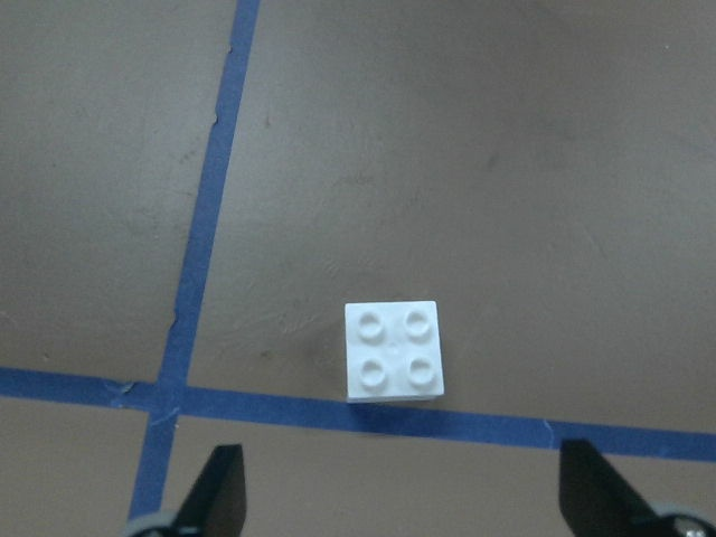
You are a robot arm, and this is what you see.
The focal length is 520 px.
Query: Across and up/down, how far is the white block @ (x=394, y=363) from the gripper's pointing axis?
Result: left 1 mm, then up 25 mm
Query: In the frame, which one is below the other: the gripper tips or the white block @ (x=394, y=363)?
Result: the gripper tips
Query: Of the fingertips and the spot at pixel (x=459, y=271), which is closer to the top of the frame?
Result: the spot at pixel (x=459, y=271)
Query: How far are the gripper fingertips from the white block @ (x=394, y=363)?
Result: 29 mm
